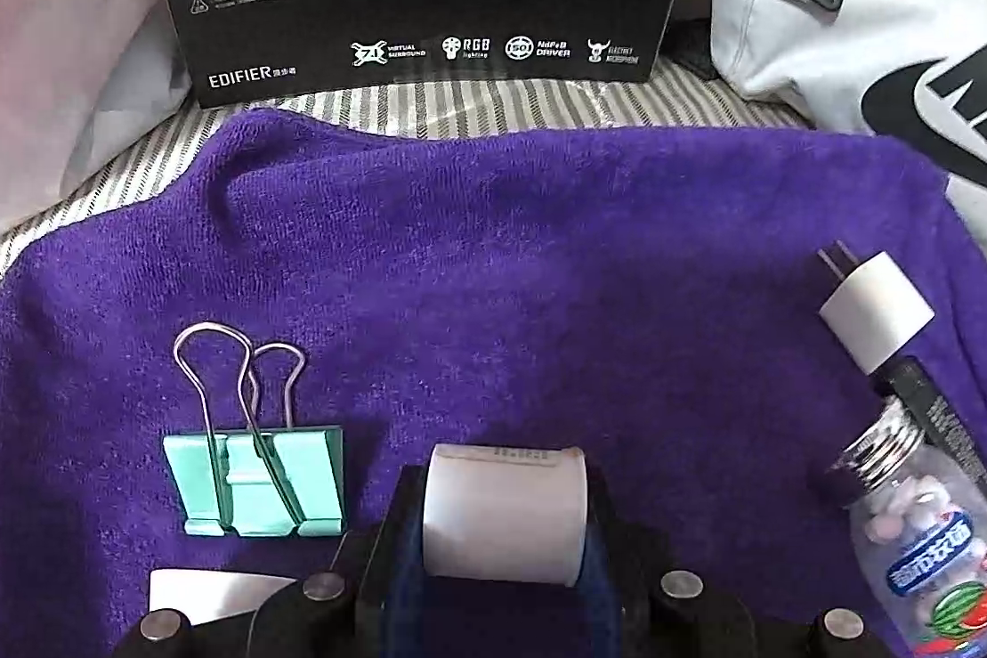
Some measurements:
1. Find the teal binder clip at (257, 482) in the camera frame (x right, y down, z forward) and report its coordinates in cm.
(-5.4, 3.1, 11.1)
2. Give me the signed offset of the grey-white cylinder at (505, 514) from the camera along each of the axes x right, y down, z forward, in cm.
(0.1, 3.1, 9.8)
